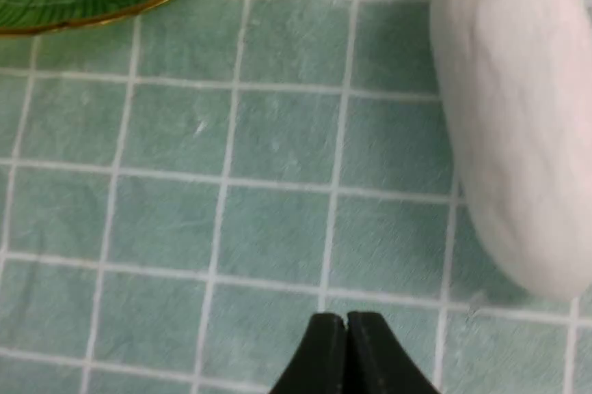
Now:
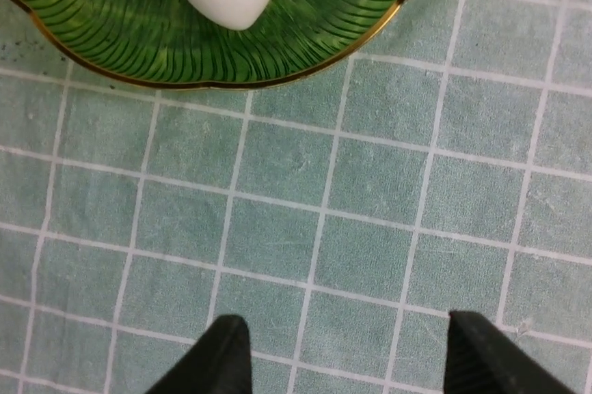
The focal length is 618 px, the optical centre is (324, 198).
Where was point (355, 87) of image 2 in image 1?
[252, 29]
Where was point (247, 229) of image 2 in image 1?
[135, 212]
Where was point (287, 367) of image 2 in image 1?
[186, 386]
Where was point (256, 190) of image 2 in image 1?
[144, 164]
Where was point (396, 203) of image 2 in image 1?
[307, 160]
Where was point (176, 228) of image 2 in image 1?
[52, 220]
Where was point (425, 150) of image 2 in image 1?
[337, 92]
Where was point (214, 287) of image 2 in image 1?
[97, 290]
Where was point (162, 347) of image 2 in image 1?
[37, 371]
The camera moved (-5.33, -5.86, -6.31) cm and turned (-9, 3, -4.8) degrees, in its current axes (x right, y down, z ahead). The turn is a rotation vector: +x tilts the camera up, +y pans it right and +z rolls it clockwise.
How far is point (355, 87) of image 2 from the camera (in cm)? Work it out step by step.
Match in image 1: (252, 29)
Lens distortion: small
With the camera's turn undone = (252, 29) rotated by (9, -3, 4.8) degrees = (233, -90)
Disparity in y = -90 - 87 = -177 px
Pixels from centre = -90 - 198 = -288 px
Depth = (focal length * move down - pixels from centre * move ahead) / disparity = (618 * (-5.86) - (-288) * (-6.31)) / (-177) = (-3621.48 - 1817.28) / (-177) = -5438.76 / (-177) = 30.7 cm
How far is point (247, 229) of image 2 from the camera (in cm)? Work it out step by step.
Match in image 1: (135, 212)
Lens distortion: small
With the camera's turn undone = (135, 212) rotated by (9, -3, 4.8) degrees = (100, 96)
Disparity in x = 100 - 247 = -147 px
Pixels from centre = 100 - 324 = -224 px
Depth = (focal length * move right - pixels from centre * move ahead) / disparity = (618 * (-5.33) - (-224) * (-6.31)) / (-147) = (-3293.94 - 1413.44) / (-147) = -4707.38 / (-147) = 32.0 cm
